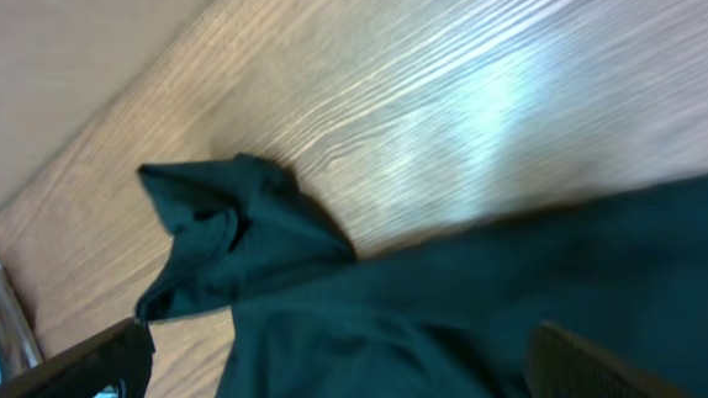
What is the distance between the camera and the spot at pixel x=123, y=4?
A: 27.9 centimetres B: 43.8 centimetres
A
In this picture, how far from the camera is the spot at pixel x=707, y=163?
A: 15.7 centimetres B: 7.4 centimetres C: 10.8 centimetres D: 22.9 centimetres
D
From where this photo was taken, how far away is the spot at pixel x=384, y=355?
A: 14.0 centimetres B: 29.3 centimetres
B
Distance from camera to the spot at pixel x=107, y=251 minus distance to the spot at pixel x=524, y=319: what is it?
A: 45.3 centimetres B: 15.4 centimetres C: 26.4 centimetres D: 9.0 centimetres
B
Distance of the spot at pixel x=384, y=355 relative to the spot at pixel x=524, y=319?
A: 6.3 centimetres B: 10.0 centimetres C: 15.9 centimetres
B
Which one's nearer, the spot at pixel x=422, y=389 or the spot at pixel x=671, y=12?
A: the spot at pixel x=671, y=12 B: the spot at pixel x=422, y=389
A
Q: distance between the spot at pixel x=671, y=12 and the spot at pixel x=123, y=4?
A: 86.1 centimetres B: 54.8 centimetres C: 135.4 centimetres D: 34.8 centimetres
D
